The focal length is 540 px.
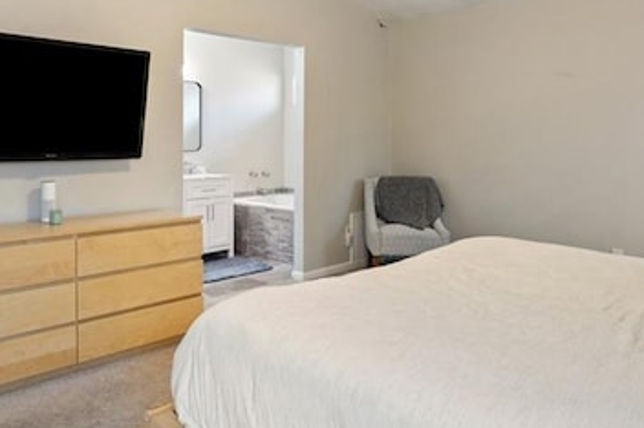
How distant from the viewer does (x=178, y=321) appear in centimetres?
330

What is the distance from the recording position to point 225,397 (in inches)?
61.6

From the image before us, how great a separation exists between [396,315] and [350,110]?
3.50 meters

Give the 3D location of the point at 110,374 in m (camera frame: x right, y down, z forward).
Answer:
(-1.14, 0.85, 2.90)

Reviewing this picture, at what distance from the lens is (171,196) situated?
3.75 meters

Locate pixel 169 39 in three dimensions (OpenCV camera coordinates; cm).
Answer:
(-107, -122, 358)

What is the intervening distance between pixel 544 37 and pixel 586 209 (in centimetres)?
137

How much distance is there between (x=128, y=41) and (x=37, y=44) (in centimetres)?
74

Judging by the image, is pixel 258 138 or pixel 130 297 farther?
pixel 258 138

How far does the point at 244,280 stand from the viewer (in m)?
4.76

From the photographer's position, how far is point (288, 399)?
4.65 feet

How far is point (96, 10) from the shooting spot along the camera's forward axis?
125 inches

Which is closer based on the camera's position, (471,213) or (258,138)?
(471,213)

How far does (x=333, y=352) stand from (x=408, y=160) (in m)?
4.07

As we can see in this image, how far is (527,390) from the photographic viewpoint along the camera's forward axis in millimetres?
1284

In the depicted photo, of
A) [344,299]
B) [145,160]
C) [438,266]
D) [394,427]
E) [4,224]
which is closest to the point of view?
[394,427]

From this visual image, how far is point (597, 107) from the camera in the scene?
422cm

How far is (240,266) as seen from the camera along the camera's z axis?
5246 mm

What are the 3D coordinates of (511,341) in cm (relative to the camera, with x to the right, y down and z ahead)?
(50, 33, 159)

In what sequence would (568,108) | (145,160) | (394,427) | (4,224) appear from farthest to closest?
(568,108) → (145,160) → (4,224) → (394,427)

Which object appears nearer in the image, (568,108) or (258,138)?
(568,108)

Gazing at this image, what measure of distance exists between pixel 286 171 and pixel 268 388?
540 centimetres

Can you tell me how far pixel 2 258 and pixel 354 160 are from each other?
3.27 meters
